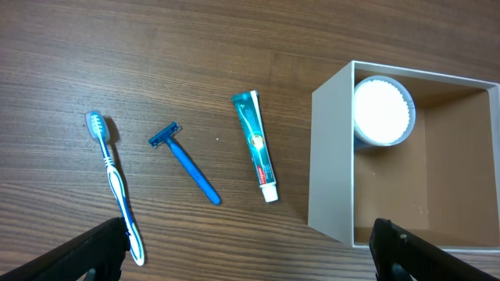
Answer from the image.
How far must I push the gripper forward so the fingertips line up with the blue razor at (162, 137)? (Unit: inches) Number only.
8.1

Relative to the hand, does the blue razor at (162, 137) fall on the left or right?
left

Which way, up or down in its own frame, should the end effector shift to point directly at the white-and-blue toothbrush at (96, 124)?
down

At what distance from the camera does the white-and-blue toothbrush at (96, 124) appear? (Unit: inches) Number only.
11.2

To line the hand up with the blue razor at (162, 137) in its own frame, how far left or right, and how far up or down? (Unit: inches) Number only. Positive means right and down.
[-4.2, 2.3]

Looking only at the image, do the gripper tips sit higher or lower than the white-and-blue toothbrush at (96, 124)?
lower

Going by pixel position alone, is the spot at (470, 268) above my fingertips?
no

